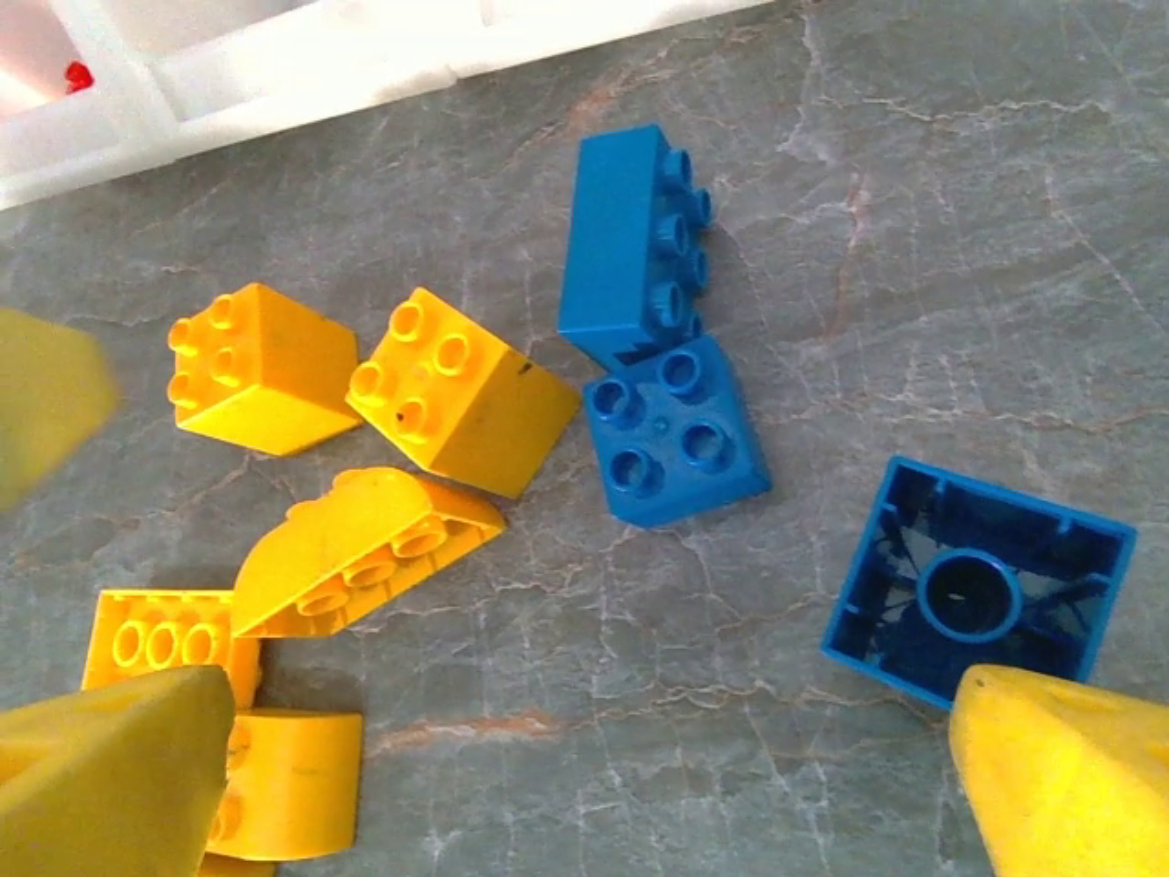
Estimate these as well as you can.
If a crop box centered on the yellow brick near 461,401 were slid until it was centered on the blue lego near 972,570, would it slide right or left?
a) right
b) left
-> a
If a robot that mixes up left and right were told to grab the one on the left in this view, which of the blue lego near 972,570 or the yellow brick near 461,401 would it grab?
a) the yellow brick
b) the blue lego
-> b
Treating the image as a 2D array with row 0 at the bottom, is the blue lego near 972,570 in a lower-numbered row than the yellow brick near 461,401?
a) yes
b) no
-> a
If you crop this photo a little at a time from the top edge, which of the yellow brick near 461,401 or the blue lego near 972,570 gets cut off first?
a) the blue lego
b) the yellow brick
-> b
